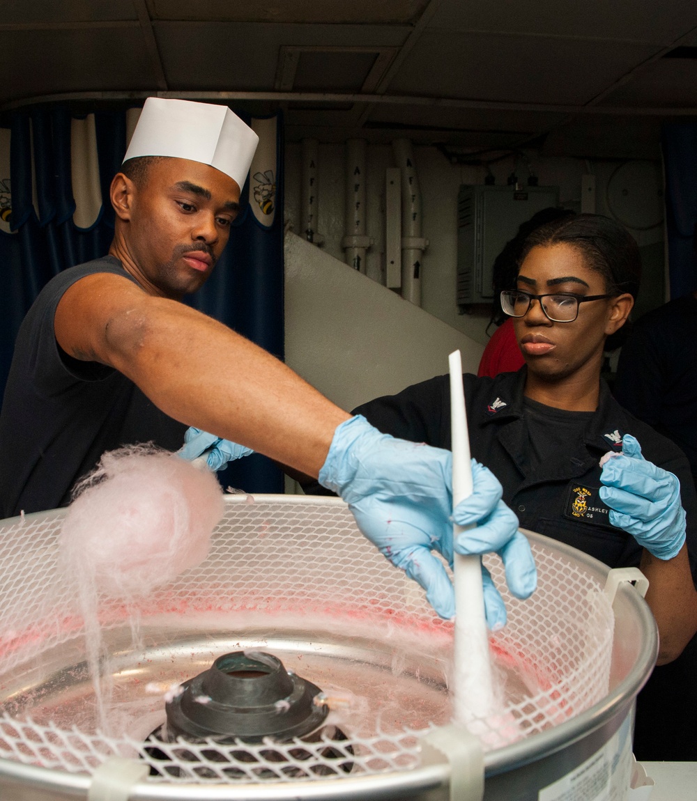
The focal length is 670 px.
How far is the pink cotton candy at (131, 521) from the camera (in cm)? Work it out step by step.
Edge pixels: (65, 516), (223, 515)
Physical size: about 20.0 cm
Apparent size = sqrt((223 - 65)^2 + (516 - 515)^2) = 158 px
Distance = focal length * physical size / apparent size = 670 * 20.0 / 158 = 84.8 cm
